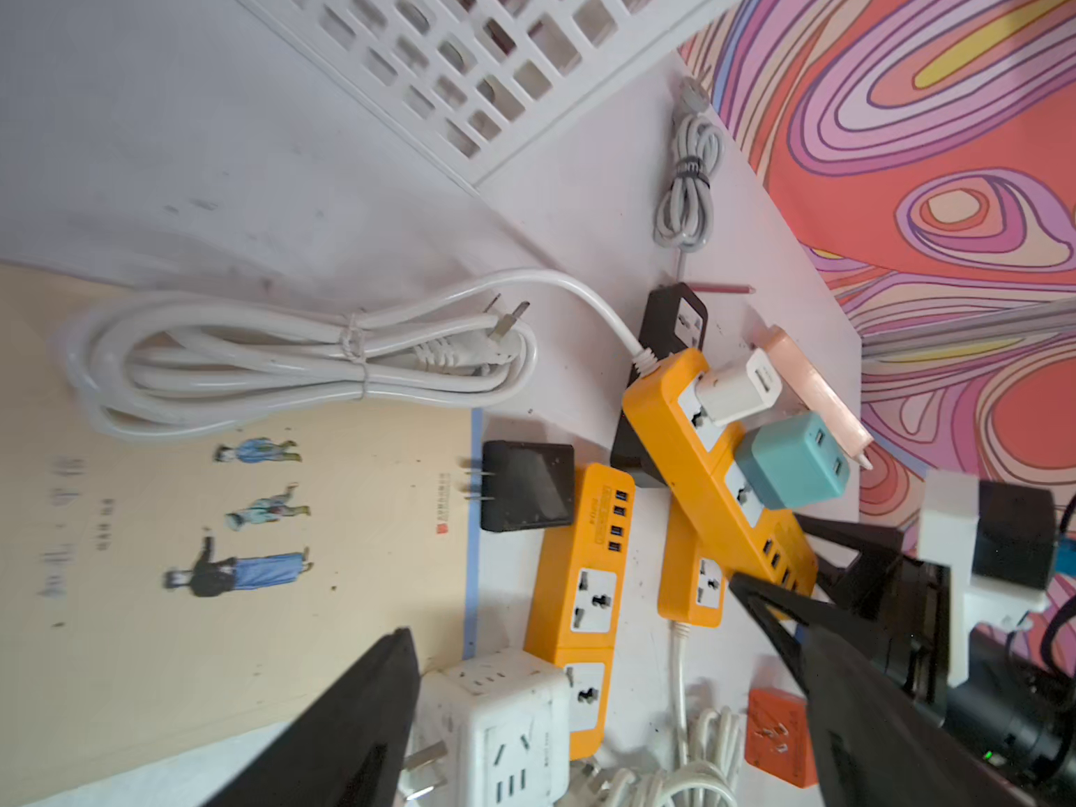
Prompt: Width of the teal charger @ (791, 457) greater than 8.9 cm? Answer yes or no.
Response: No

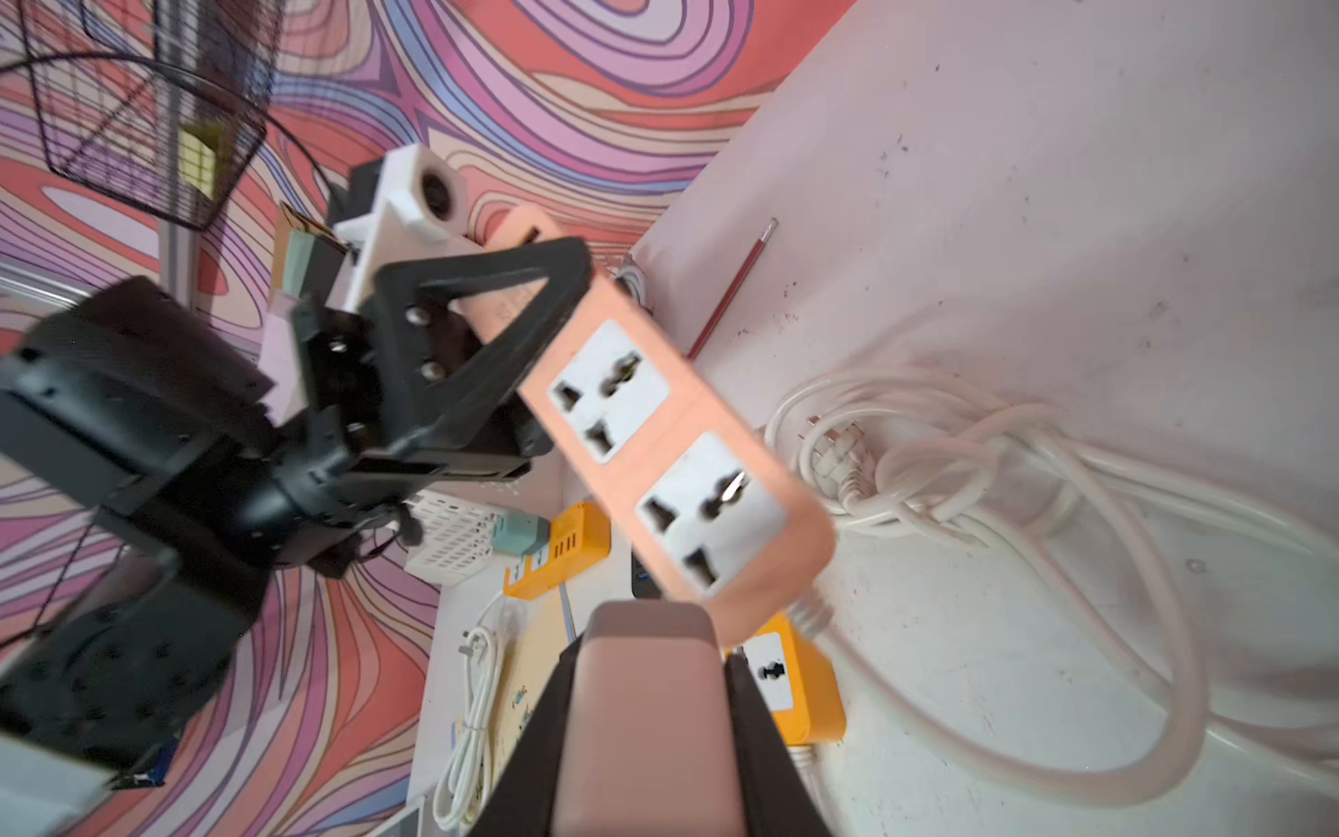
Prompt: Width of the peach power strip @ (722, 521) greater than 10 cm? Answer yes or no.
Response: No

